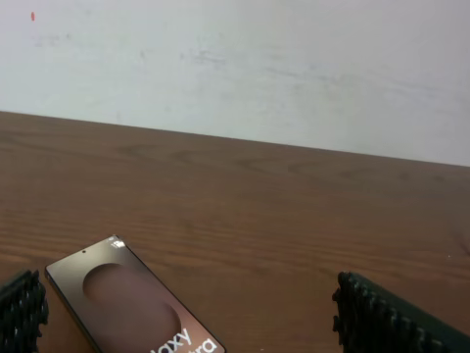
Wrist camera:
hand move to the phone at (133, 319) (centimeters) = 5.2 to the left, 15.0 down and 11.4 forward
